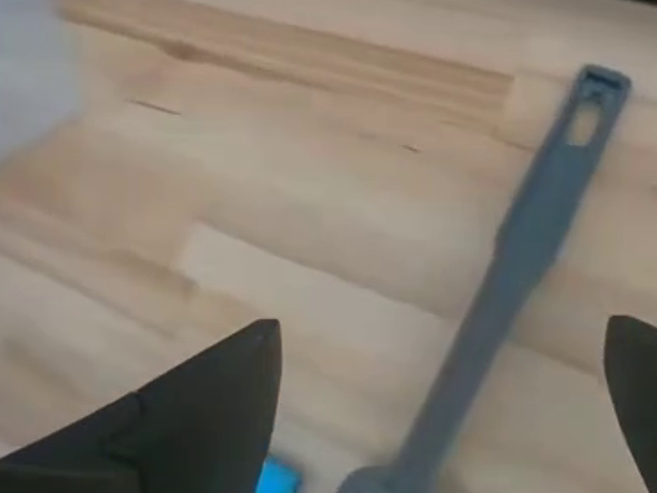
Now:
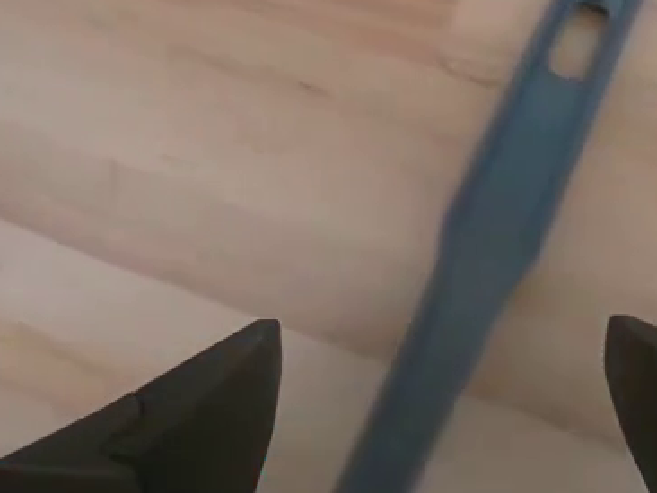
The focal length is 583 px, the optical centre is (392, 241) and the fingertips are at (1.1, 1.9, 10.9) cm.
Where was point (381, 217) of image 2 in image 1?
[456, 232]
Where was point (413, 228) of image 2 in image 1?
[476, 237]
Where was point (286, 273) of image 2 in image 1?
[395, 266]
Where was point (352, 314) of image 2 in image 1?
[435, 293]
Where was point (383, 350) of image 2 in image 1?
[456, 316]
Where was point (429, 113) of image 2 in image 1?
[488, 166]
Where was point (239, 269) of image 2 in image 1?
[365, 263]
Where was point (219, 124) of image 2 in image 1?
[354, 171]
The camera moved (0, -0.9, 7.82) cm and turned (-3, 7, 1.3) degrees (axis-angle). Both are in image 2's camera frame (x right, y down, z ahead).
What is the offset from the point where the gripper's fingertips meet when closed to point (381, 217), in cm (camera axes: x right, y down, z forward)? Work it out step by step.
Match in image 1: (456, 232)
Lens distortion: small
Corrected for the turn = (456, 232) rotated by (3, -7, -1.3) degrees = (384, 201)
Parallax in y = 201 - 217 = -16 px
Pixels from centre = 201 - 241 = -40 px
Depth = (focal length · move down - pixels from centre · move ahead) / parallax = (583 · (-0.9) - (-40) · 7.82) / (-16) = (-524.7 - (-312.8)) / (-16) = -211.9 / (-16) = 13.2 cm
Right of the camera = (x - centre x) · depth / focal length = (381 - 392) · 13.2 / 583 = -0.2 cm
Down from the camera = (y - centre y) · depth / focal length = (217 - 241) · 13.2 / 583 = -0.5 cm
From the fingertips = (right, down, depth) - fingertips = (-0.2, -0.5, 13.2) - (1.1, 1.9, 10.9) = (-1.3, -2.4, 2.3) cm
Is that point where the fingertips would close? no
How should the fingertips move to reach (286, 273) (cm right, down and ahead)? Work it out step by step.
Match in image 1: (395, 266)
Lens distortion: small
Corrected for the turn = (395, 266) rotated by (3, -7, -1.3) degrees = (324, 236)
Parallax in x = 324 - 286 = 38 px
Pixels from centre = 324 - 392 = -68 px
Depth = (focal length · move right - pixels from centre · move ahead) / parallax = (583 · 0 - (-68) · 7.82) / 38 = (0 - (-531.76)) / 38 = 531.76 / 38 = 14.0 cm
Right of the camera = (x - centre x) · depth / focal length = (286 - 392) · 14.0 / 583 = -2.5 cm
Down from the camera = (y - centre y) · depth / focal length = (273 - 241) · 14.0 / 583 = 0.8 cm
From the fingertips = (right, down, depth) - fingertips = (-2.5, 0.8, 14.0) - (1.1, 1.9, 10.9) = (-3.6, -1.1, 3.1) cm
Is that point where the fingertips would close? no
